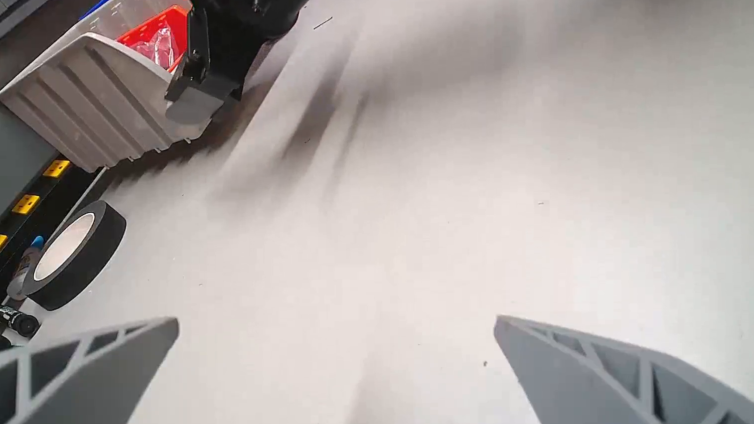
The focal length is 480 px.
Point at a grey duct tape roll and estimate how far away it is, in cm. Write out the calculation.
Location: (79, 251)
Opposite edges: (36, 302), (114, 209)
Size in pixels = √((114 - 36)² + (302 - 209)²) = 121 px
Actual size ≈ 10.4 cm
Distance from the camera = focal length × actual size / size in pixels = 480 × 10.4 / 121 = 41.3 cm
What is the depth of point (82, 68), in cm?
39.7
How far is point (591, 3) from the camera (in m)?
0.270
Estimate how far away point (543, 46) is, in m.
0.267
